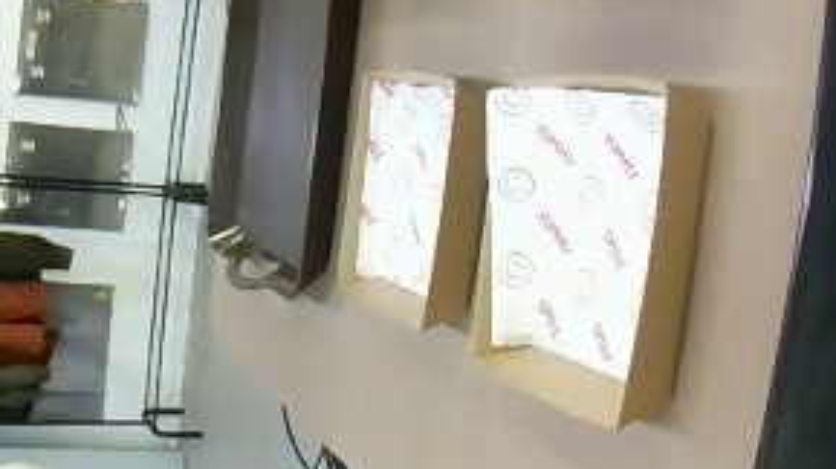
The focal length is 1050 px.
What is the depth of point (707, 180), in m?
0.416
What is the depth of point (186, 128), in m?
4.292
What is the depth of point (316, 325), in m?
0.824
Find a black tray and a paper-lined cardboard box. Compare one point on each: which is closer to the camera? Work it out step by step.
Black tray: at (296, 1), depth ≈ 89.9 cm
Paper-lined cardboard box: at (449, 256), depth ≈ 59.2 cm
Depths: 59.2 < 89.9
Closer to the camera: paper-lined cardboard box
